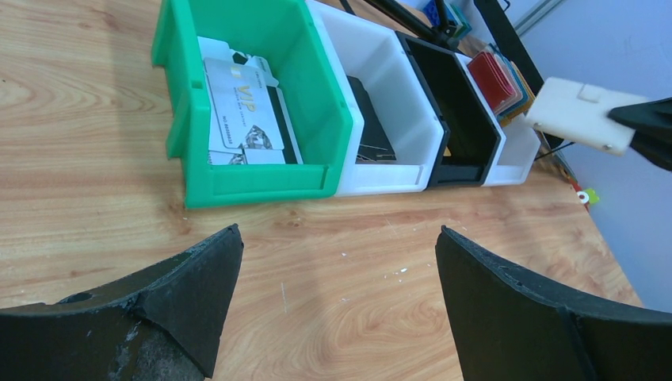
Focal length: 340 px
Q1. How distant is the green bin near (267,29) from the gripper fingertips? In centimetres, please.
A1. 24.9

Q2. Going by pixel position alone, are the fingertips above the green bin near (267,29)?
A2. no

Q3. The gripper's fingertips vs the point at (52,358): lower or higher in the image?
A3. higher

